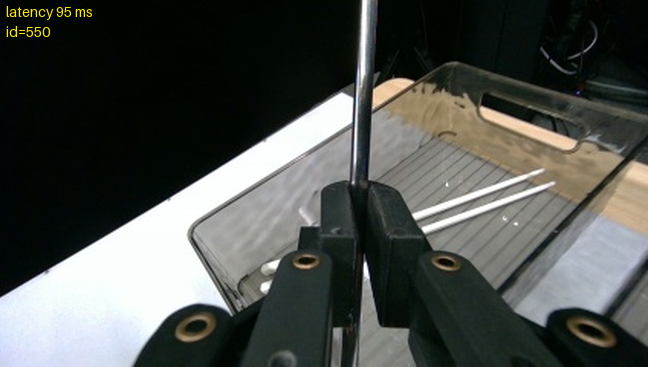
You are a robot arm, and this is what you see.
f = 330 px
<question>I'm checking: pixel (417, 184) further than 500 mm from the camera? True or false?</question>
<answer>false</answer>
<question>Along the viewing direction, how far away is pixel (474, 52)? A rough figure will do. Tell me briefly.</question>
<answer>The depth is 1160 mm.</answer>
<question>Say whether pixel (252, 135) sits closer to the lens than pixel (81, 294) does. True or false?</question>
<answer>false</answer>
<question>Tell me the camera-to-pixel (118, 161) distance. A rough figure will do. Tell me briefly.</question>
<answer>That's 386 mm.</answer>
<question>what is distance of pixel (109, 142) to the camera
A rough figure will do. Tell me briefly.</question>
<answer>That's 374 mm.</answer>
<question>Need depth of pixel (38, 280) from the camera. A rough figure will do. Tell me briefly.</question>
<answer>I'd estimate 312 mm.</answer>
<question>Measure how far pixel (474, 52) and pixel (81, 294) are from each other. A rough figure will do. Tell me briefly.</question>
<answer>Roughly 1276 mm.</answer>
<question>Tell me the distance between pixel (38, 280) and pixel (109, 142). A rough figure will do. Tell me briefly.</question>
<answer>154 mm or so.</answer>
